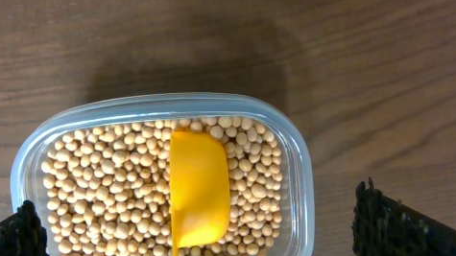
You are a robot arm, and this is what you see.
From the tips of the fingers, how far forward along the approach axis is the yellow scoop located at <199, 168>, in cm? Roughly is fine. Spell it out.
Seven centimetres.
Is the gripper pointing at the yellow scoop located at <199, 168> tightly enough, meaning within 5 centimetres? Answer yes or no.
Yes.
